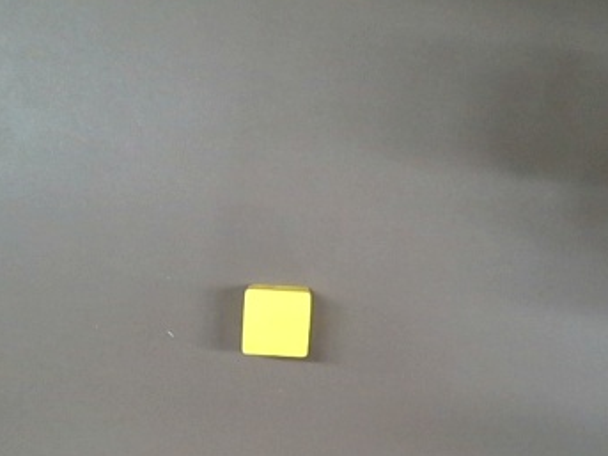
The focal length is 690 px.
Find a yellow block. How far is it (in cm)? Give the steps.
Location: (279, 311)
Edges: (274, 356), (278, 285)
Size in the image = sqrt((278 - 274)^2 + (356 - 285)^2) = 71 px
Actual size: about 5.3 cm
Distance = focal length * actual size / size in the image = 690 * 5.3 / 71 = 51.5 cm
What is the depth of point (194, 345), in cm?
57.0
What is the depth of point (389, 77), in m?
0.54
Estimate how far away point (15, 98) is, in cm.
54.6
